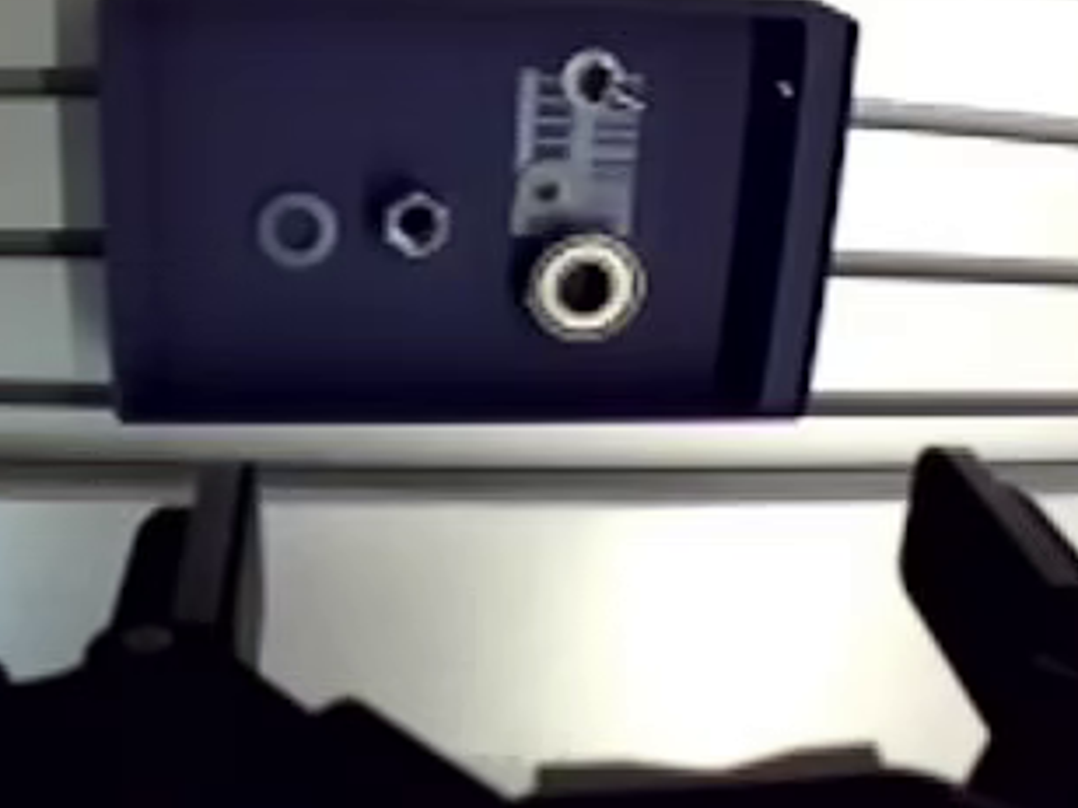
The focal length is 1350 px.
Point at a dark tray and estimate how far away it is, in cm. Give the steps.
Pixel: (348, 96)
Edge pixels: (106, 201), (831, 201)
Size in the image = 831 - 106 = 725 px
Real size ≈ 20.7 cm
Depth = focal length × real size / size in the image = 1350 × 20.7 / 725 = 38.5 cm
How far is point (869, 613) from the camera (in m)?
0.457
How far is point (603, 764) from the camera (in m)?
0.478
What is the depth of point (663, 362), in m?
0.414
